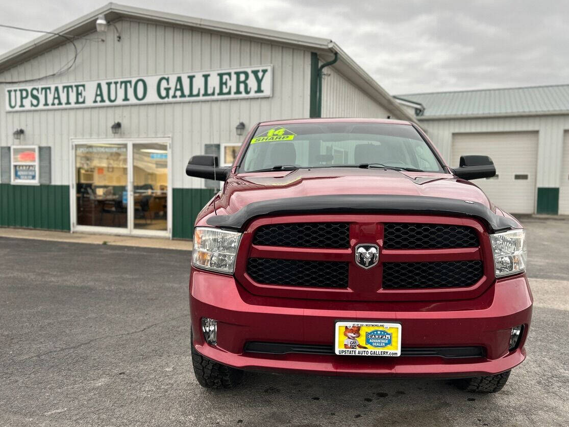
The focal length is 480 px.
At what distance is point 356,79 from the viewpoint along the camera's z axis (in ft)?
36.7

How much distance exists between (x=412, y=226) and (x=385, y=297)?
367mm

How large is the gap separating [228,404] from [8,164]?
11.9 m

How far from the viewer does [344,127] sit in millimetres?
3937

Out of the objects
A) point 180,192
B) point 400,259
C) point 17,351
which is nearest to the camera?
point 400,259

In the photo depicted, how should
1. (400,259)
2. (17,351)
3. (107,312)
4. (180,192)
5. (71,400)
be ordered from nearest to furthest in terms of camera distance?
(400,259)
(71,400)
(17,351)
(107,312)
(180,192)

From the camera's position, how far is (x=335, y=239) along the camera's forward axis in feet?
7.60

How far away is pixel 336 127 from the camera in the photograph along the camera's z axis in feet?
12.9

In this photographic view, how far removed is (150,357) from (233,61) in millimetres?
7432

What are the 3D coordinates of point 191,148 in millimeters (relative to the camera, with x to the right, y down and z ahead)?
(-1995, -1388, 10134)

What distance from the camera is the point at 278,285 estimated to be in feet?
7.71

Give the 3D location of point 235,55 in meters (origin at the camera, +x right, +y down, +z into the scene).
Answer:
(-0.99, -3.20, 9.65)

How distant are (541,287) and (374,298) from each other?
4.83 metres

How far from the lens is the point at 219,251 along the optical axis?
7.98 feet

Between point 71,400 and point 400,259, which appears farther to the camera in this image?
point 71,400

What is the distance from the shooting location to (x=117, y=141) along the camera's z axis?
10.8 meters

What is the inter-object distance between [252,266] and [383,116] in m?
13.9

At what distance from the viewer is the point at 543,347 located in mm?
3898

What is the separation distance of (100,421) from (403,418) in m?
1.66

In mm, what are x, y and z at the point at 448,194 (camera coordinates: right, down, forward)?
(851, -97, 2486)

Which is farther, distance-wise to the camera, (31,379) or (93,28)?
(93,28)

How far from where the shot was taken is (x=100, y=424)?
8.31ft
